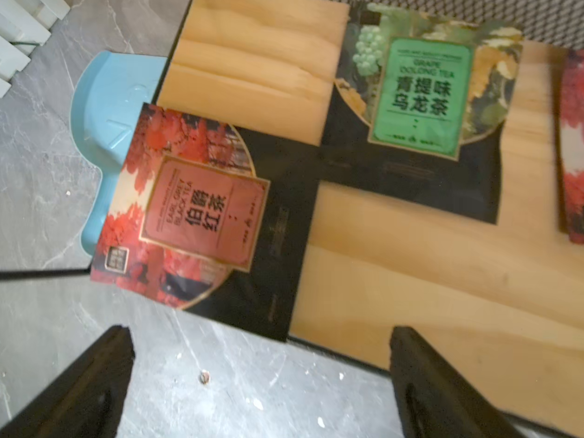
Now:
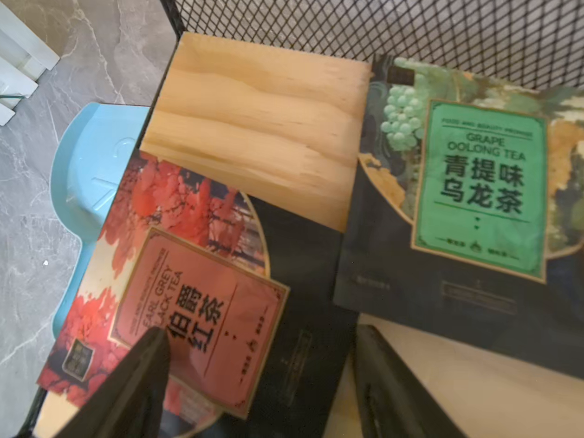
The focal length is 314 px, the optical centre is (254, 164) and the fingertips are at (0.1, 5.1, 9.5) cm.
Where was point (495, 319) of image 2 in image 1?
[418, 183]
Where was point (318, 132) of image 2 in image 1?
[309, 57]
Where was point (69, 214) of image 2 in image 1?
[89, 151]
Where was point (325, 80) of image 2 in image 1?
[316, 18]
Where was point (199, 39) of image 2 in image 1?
out of view
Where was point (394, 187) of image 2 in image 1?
[358, 101]
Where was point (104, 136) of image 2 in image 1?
[116, 82]
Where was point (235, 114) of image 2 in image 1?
[244, 43]
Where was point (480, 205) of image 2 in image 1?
[418, 111]
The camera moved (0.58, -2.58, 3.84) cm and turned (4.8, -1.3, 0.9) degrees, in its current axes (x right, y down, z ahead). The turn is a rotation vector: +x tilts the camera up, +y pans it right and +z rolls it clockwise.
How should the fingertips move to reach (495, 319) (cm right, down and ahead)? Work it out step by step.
In image 1: (418, 183)
Lens distortion: small
Corrected for the turn = (418, 183) rotated by (-4.8, 1.3, -0.9) degrees = (429, 207)
Parallax in y = 207 - 319 = -112 px
Pixels from centre = 207 - 164 = 43 px
Depth = (focal length · move down - pixels from centre · move ahead) / parallax = (314 · (-2.58) - 43 · 3.84) / (-112) = (-810.12 - 165.12) / (-112) = -975.24 / (-112) = 8.7 cm
Right of the camera ≈ 6.7 cm
Down from the camera ≈ 4.0 cm
From the fingertips = (right, down, depth) - fingertips = (6.7, 4.0, 8.7) - (0.1, 5.1, 9.5) = (6.6, -1.1, -0.8) cm
Between the fingers? no
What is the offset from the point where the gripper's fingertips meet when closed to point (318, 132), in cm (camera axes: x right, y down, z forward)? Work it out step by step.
In image 1: (309, 57)
Lens distortion: small, but non-square pixels can throw off triangulation
Estimated depth ≈ 10.9 cm
Right of the camera = (x - centre x) · depth / focal length = (318 - 254) · 10.9 / 314 = 2.2 cm
Down from the camera = (y - centre y) · depth / focal length = (132 - 164) · 10.9 / 314 = -1.1 cm
From the fingertips = (right, down, depth) - fingertips = (2.2, -1.1, 10.9) - (0.1, 5.1, 9.5) = (2.1, -6.2, 1.4) cm
Between the fingers? no
